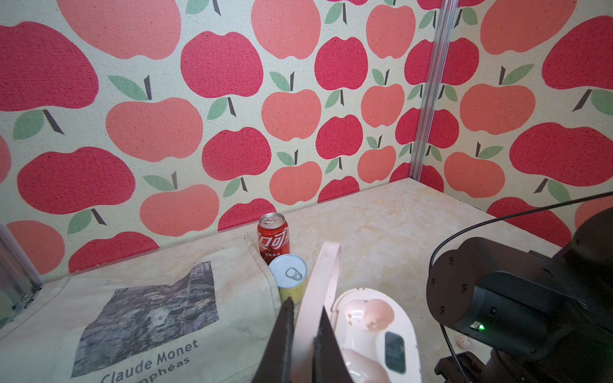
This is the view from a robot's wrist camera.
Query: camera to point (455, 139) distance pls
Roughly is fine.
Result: 76 cm
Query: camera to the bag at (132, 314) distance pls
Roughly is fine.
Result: 30 cm
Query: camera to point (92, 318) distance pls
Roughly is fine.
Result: 31 cm
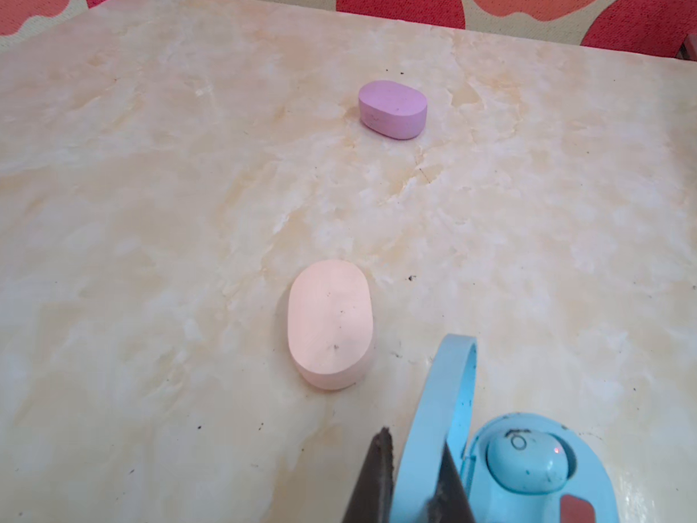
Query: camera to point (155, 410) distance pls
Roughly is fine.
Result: 20 cm
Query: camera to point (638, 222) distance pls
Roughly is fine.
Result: 23 cm
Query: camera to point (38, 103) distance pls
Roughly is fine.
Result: 38 cm
